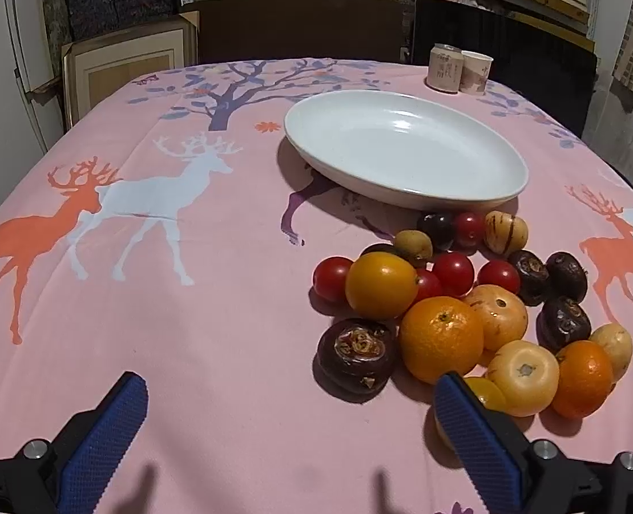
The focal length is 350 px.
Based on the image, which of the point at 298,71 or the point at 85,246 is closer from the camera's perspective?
the point at 85,246

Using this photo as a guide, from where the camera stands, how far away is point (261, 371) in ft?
0.591

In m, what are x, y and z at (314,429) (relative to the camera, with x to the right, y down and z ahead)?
(0.000, 0.084, 0.158)

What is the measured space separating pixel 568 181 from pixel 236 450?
0.482 metres

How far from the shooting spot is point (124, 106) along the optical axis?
46.9cm

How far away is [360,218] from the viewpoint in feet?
0.930

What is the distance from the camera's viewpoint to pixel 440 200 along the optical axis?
0.819 feet

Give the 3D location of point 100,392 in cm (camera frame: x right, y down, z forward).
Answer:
(-11.9, 7.4, 15.6)

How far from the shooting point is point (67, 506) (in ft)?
0.153

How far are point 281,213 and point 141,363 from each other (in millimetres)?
161

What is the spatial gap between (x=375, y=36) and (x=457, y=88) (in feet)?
2.870

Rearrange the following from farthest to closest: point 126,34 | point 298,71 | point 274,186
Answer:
point 126,34 > point 298,71 > point 274,186

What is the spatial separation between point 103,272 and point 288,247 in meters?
0.138

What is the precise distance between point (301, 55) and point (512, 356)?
1.435 meters

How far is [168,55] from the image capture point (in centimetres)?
117.0

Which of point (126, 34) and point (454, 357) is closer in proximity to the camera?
point (454, 357)

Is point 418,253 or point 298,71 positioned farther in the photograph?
point 298,71

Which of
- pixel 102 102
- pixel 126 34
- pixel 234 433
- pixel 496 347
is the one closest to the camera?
pixel 234 433

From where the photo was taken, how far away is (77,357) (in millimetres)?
168

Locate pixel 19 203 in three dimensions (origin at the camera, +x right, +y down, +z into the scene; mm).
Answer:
(-317, -64, 274)

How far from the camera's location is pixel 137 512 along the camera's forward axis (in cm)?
11.4

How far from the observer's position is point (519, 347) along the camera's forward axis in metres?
0.164

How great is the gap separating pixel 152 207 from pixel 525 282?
30.4cm
